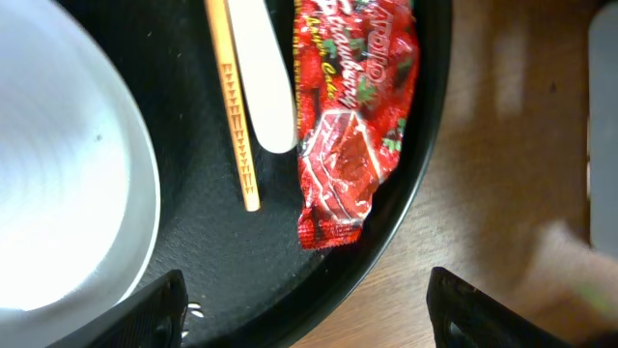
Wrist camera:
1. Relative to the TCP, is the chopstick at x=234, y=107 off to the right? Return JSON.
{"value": false}
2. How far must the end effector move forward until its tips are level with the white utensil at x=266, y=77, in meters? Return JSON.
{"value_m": 0.077}
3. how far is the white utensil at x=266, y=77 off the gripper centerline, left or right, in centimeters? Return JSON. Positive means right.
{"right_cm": -1.9}
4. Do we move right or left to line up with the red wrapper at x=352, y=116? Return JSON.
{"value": "right"}
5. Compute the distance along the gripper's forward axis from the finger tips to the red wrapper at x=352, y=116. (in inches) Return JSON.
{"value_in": 3.1}
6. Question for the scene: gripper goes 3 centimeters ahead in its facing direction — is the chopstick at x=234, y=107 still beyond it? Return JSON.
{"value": true}
